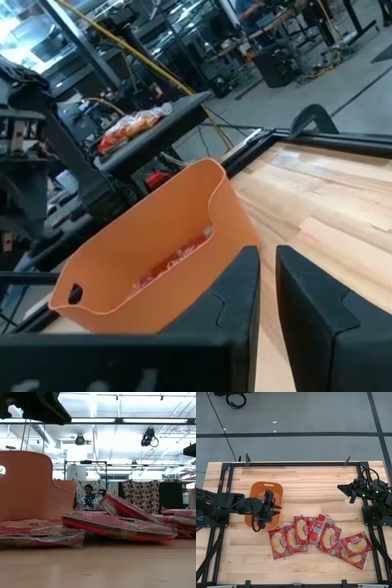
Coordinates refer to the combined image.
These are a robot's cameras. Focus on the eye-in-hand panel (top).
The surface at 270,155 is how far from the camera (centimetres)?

Approximately 75.0 cm.

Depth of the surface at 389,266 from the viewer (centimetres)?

Looks like 31.5 cm.

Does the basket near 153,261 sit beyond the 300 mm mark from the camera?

Yes.

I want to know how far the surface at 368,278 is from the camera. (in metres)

Around 0.319 m.

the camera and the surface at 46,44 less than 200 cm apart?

No.

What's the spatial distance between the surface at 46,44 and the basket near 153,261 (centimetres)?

~476.8 cm

